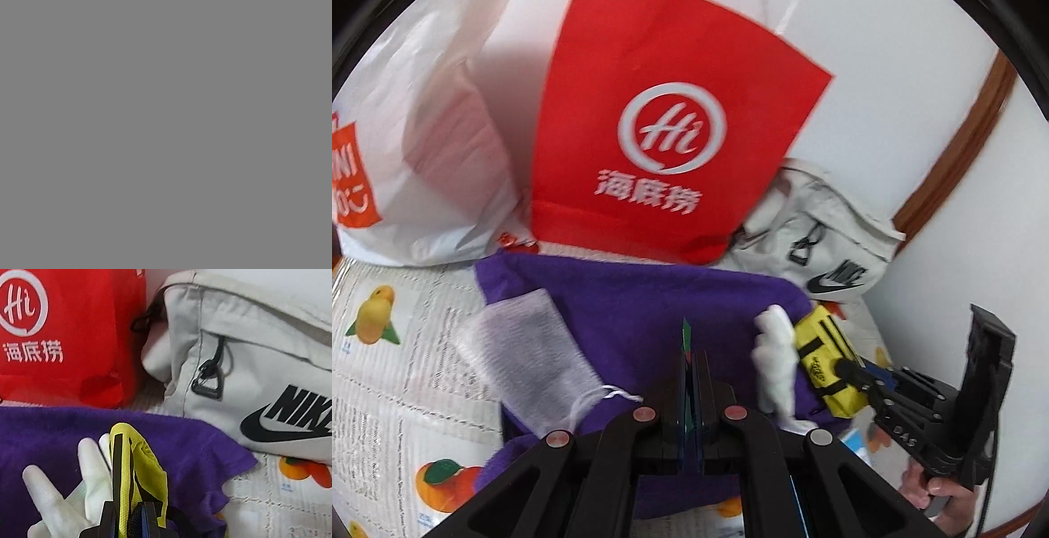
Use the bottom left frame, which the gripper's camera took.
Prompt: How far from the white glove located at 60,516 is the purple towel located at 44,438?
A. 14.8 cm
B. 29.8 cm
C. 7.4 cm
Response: A

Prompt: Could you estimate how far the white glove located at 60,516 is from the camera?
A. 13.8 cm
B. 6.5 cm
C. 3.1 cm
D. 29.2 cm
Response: A

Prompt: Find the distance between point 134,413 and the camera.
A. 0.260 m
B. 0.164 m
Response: A

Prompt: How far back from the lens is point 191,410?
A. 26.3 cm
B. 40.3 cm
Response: A

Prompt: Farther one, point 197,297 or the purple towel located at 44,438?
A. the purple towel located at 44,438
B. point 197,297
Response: A

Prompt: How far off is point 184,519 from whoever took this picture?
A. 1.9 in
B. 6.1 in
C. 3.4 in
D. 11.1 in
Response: B

